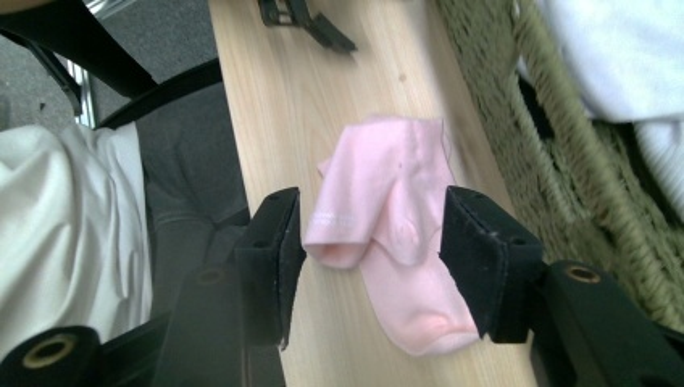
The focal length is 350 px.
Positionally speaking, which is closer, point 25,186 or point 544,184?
point 544,184

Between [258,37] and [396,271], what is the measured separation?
0.24 meters

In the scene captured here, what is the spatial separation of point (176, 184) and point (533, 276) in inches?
15.91

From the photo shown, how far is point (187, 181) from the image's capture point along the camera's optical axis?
16.02 inches

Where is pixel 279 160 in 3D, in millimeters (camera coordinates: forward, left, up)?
(291, 51, 27)

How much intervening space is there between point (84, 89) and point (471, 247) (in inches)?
63.49

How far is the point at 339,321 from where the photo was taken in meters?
0.26

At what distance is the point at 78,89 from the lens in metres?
1.28

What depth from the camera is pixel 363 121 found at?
276 mm

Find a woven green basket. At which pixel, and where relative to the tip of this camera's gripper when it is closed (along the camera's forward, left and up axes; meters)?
(555, 179), offset (0.054, -0.093, 0.013)

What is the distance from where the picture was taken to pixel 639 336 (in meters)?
0.05

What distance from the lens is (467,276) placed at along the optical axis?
8.7 cm

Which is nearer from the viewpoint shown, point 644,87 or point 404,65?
point 644,87

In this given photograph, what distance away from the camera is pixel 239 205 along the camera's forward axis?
42.1 centimetres

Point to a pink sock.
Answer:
[387, 212]

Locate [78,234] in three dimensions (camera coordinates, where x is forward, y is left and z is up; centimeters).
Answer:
(32.4, 24.5, -3.9)

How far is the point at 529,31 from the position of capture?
0.14 meters

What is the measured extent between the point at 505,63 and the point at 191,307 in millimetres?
179

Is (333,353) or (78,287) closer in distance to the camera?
(333,353)
